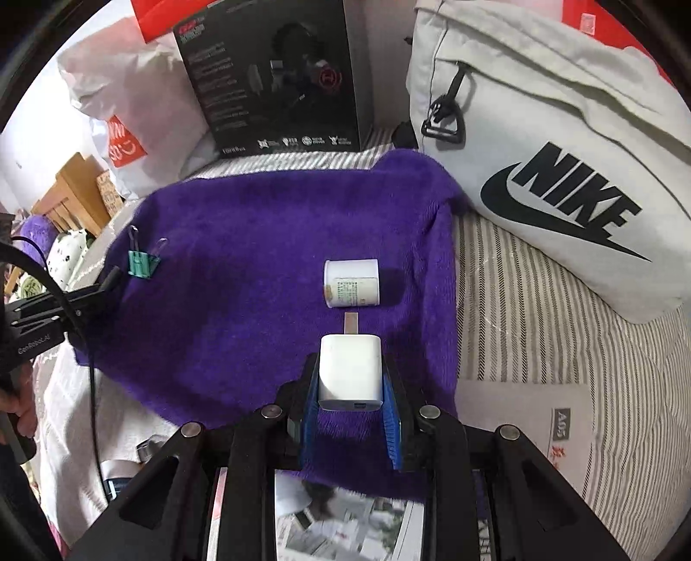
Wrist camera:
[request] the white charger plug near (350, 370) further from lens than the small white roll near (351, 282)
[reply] no
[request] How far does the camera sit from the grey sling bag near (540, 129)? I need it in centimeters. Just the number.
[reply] 11.5
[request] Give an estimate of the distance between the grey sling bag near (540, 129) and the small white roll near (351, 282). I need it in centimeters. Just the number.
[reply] 16.2
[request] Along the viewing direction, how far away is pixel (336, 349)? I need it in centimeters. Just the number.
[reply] 10.8
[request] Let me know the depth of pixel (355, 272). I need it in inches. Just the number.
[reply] 6.0
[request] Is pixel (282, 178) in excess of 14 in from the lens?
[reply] no
